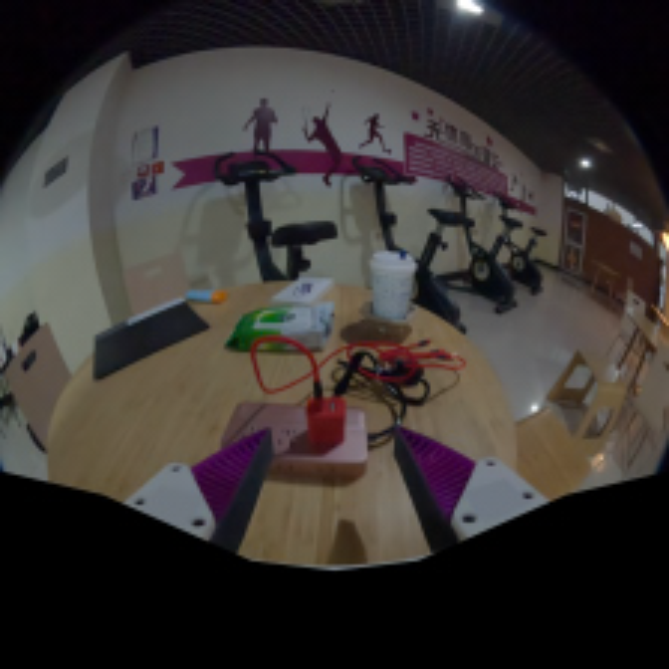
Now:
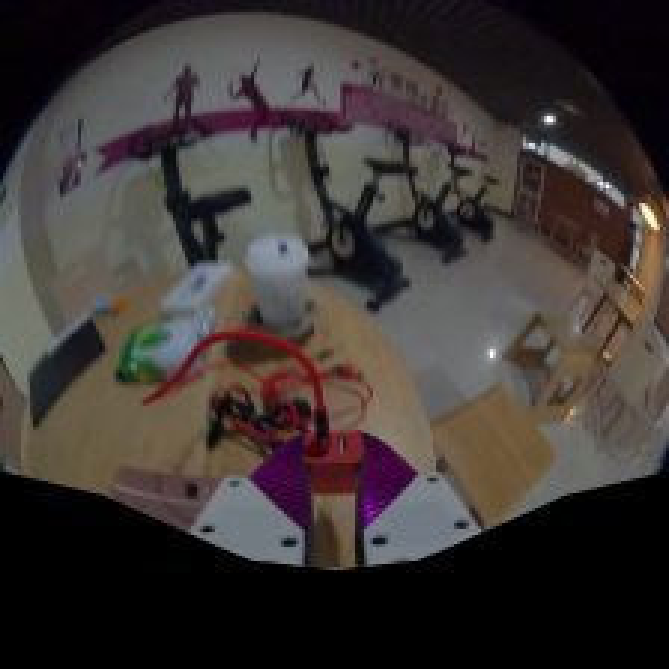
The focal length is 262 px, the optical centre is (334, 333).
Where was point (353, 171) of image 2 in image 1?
[416, 222]
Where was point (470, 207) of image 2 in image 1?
[521, 260]
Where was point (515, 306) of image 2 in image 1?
[560, 353]
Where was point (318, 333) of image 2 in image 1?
[415, 330]
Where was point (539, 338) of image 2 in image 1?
[579, 379]
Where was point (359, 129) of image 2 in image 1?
[421, 181]
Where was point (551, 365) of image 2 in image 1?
[588, 404]
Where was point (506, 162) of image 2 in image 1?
[552, 213]
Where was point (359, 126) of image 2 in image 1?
[421, 178]
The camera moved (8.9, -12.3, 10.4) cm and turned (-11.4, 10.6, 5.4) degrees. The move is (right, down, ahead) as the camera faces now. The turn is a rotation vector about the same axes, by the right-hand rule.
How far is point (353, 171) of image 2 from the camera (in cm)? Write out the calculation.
In image 1: (416, 222)
Lens distortion: too large to triangulate
Depth ≈ 233.7 cm
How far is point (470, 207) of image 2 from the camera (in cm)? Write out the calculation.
In image 1: (521, 260)
Lens distortion: too large to triangulate
Depth ≈ 330.2 cm
